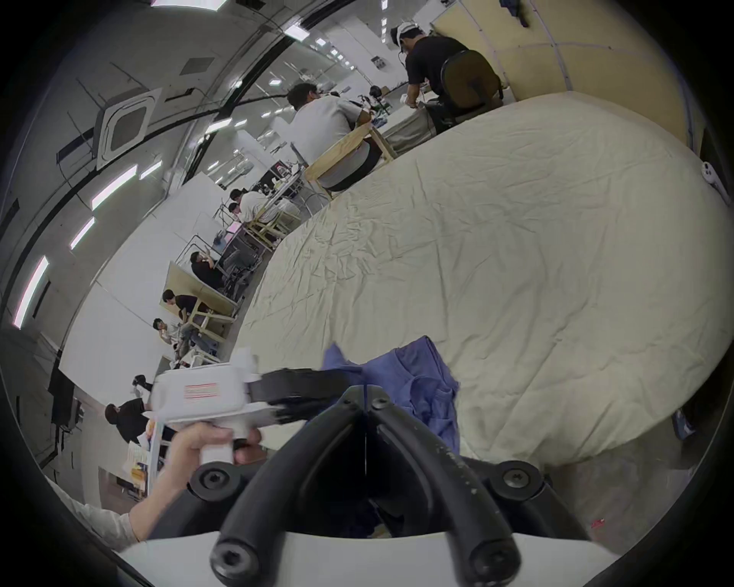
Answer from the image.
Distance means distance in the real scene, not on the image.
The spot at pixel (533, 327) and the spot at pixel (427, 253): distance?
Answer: 0.265m
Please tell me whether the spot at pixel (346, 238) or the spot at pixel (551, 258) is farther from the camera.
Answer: The spot at pixel (346, 238)
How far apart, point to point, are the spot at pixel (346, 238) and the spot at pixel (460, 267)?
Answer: 0.454m
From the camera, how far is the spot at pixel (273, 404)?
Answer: 0.178m
